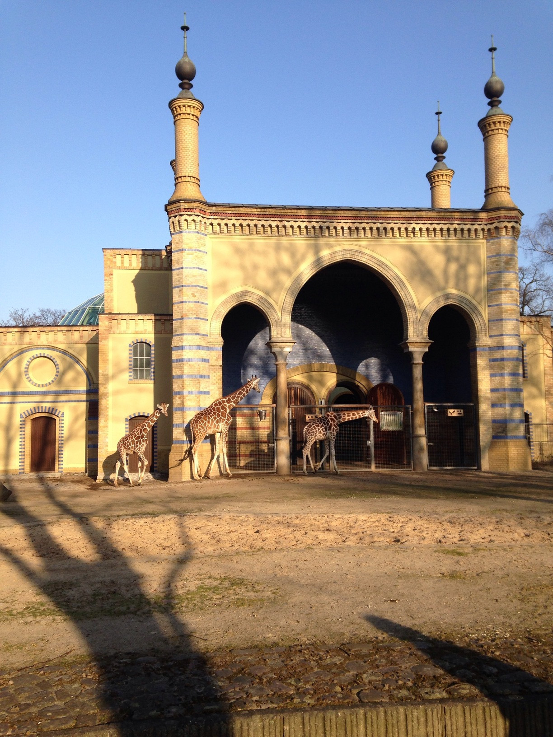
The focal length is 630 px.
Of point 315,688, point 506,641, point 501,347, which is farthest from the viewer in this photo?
point 501,347

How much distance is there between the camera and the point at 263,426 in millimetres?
23219

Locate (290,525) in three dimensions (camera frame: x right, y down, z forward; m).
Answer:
(0.22, 2.46, 9.77)

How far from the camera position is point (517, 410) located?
19.7 m

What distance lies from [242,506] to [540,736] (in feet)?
27.3

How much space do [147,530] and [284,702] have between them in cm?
603

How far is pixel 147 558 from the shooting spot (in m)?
8.05

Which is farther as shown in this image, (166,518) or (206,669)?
(166,518)

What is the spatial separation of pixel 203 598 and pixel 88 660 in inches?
63.9

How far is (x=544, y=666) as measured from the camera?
454cm

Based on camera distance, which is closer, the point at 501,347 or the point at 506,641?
the point at 506,641

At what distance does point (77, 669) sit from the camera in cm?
463

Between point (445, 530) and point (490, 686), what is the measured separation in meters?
5.18

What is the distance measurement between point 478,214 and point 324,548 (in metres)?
15.4

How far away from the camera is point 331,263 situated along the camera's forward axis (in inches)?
800

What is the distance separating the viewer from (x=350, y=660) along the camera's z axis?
4.68 meters

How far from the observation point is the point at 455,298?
20375mm

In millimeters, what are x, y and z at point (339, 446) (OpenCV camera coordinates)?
(2485, 3090, 24672)

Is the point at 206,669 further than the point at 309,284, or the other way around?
the point at 309,284

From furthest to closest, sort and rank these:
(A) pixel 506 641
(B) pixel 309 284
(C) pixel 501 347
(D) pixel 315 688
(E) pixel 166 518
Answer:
(B) pixel 309 284
(C) pixel 501 347
(E) pixel 166 518
(A) pixel 506 641
(D) pixel 315 688

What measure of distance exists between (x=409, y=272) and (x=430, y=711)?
1755 centimetres

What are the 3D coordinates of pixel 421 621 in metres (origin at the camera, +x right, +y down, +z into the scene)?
(1.28, 2.22, 5.50)

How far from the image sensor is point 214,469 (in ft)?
61.7
